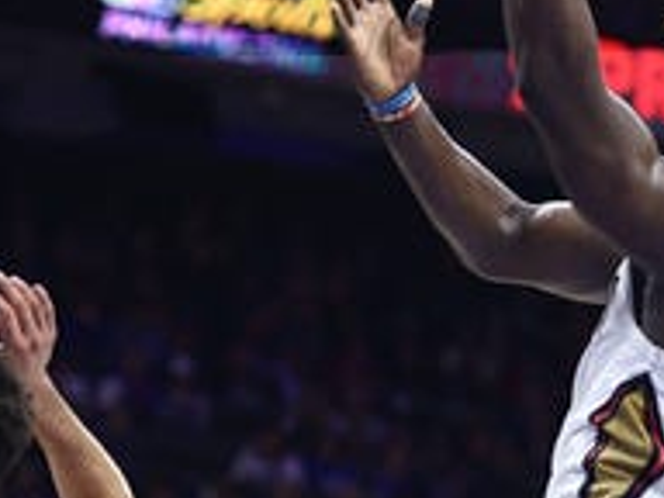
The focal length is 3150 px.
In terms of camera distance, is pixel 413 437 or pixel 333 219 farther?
pixel 333 219

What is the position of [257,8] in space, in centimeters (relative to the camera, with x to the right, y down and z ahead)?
(-44, -141, 1842)

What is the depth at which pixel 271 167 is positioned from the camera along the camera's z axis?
2292cm

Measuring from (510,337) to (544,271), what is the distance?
17.5 metres

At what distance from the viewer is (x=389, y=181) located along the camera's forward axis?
23135 mm

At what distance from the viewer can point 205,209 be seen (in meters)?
21.9

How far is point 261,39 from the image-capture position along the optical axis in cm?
1850

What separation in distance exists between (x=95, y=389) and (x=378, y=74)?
41.9ft

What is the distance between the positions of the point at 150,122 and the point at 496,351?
2.86 m

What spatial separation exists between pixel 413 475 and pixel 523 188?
4.91 metres

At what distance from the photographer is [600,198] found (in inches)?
156

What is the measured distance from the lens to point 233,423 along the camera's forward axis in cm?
1753

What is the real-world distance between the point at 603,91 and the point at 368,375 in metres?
15.8

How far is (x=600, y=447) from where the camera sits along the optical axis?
4.24 meters

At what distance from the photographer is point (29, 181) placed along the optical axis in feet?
70.7

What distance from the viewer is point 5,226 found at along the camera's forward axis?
67.2 ft

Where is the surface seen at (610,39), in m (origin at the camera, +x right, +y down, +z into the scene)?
(1.74, -1.31, 19.64)

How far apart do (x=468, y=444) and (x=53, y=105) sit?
4.03 meters

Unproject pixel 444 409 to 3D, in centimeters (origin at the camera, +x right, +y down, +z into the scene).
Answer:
(70, 100, 1960)
